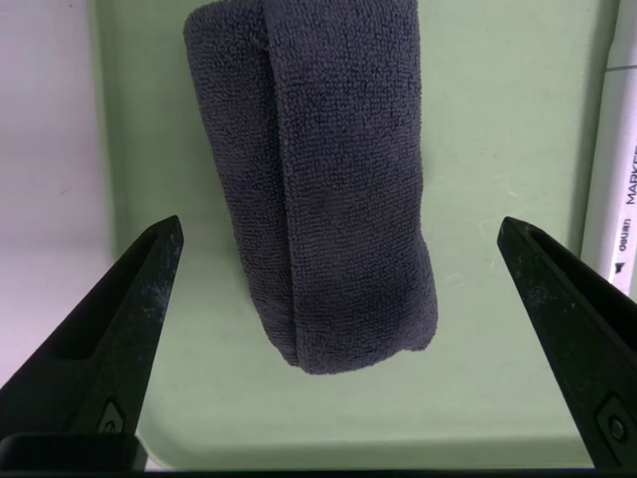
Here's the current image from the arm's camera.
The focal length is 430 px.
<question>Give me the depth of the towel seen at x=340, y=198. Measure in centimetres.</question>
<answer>11.8 centimetres</answer>
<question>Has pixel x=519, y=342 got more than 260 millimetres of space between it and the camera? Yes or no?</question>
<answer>no</answer>
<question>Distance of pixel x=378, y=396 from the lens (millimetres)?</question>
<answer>188 millimetres</answer>
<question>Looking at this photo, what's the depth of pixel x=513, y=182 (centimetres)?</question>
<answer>16.7 centimetres</answer>
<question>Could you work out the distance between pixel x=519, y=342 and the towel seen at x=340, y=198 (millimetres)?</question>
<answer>121 millimetres</answer>
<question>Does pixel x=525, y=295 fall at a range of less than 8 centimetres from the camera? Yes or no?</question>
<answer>no</answer>
